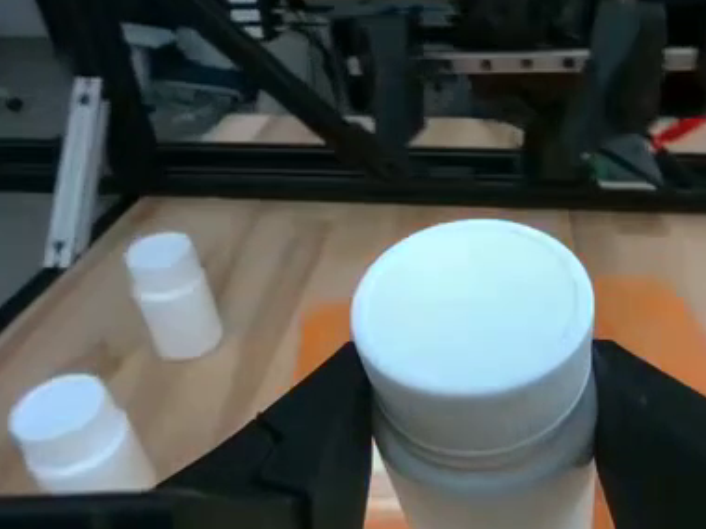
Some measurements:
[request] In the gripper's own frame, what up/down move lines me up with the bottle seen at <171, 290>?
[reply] Down by 7.3 cm.
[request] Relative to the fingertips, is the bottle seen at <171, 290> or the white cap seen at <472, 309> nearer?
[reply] The white cap.
